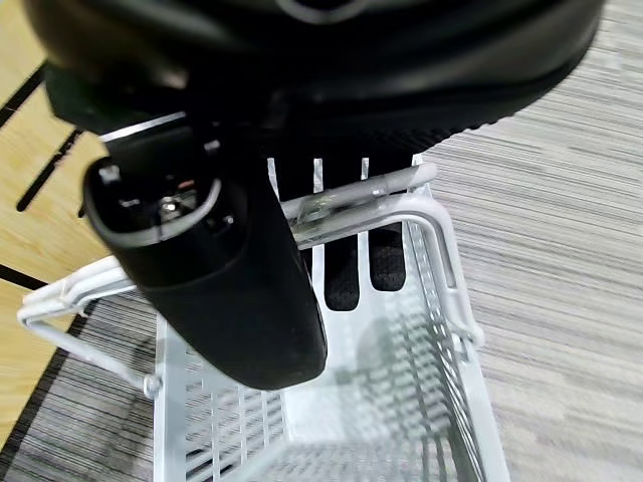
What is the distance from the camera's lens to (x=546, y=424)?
1.707 ft

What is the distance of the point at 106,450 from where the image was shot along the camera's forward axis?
1.727 feet

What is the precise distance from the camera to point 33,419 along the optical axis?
54.2 cm

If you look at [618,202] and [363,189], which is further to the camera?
[618,202]

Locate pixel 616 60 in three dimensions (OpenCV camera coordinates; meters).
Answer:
(0.912, -0.588, 0.909)

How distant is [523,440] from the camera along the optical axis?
1.680ft

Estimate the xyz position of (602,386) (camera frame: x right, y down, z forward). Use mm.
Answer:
(509, 244, 540)

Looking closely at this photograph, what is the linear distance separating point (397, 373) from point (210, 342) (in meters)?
0.428

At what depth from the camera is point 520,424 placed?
0.522 meters

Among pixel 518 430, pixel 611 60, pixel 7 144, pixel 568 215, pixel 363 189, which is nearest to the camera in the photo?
pixel 363 189

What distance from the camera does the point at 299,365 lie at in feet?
0.290

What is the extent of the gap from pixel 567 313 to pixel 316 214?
0.711 metres

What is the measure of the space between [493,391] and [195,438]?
1.682 ft

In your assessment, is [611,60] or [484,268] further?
[611,60]

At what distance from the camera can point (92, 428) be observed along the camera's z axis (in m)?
0.541

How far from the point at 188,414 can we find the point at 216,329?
0.905 feet

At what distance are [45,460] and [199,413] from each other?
0.477 meters

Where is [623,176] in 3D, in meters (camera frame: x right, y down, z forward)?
(0.739, -0.183, 0.730)

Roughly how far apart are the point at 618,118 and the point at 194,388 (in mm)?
1171

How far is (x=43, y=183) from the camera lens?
0.424 m

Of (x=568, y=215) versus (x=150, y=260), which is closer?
(x=150, y=260)

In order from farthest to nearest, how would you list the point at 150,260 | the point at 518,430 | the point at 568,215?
the point at 568,215 → the point at 518,430 → the point at 150,260

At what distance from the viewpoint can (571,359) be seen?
56.2 cm
